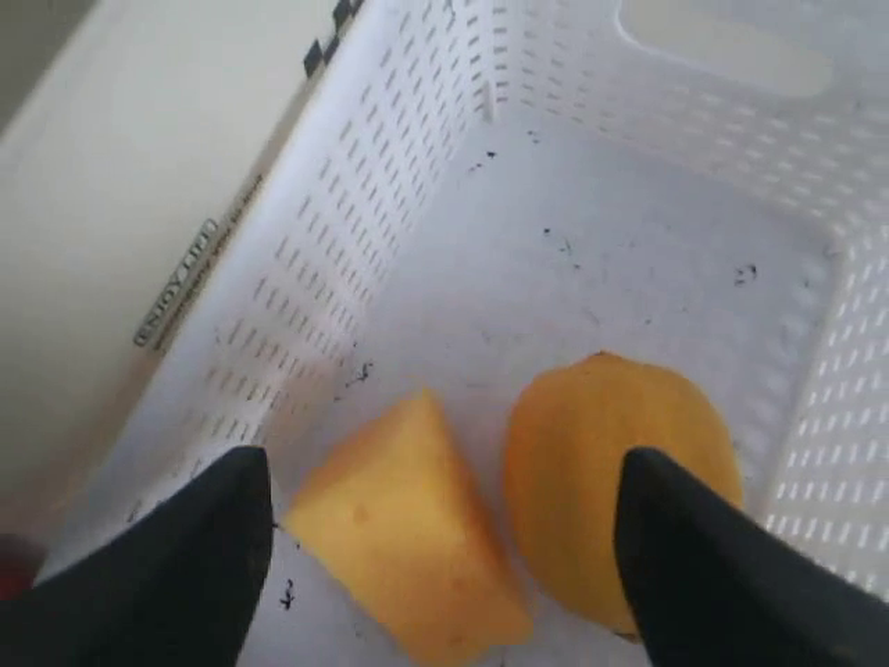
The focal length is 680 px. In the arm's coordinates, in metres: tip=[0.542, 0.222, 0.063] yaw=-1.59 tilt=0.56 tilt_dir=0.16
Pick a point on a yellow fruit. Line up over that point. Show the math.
Yellow fruit: pixel (391, 513)
Where the gripper would land: (460, 472)
Error right in the picture: about -0.017 m
Error up in the picture: about -0.009 m
Picture right, in the arm's axes = (cos(yaw), sin(yaw)) = (cos(-1.59), sin(-1.59)) = (-0.019, -1.000)
Picture up, in the arm's axes = (-sin(yaw), cos(yaw)) = (1.000, -0.019)
Move = error right * picture right + error up * picture up = -0.017 * (-0.019, -1.000) + (-0.009) * (1.000, -0.019) = (-0.009, 0.017) m
New position = tip + move = (0.542, 0.222) + (-0.009, 0.017) = (0.533, 0.239) m
Distance to move = sqrt((-0.009)^2 + 0.017^2) = 0.019 m
Already lined up (within 0.02 m)? 0.019 < 0.02, so yes
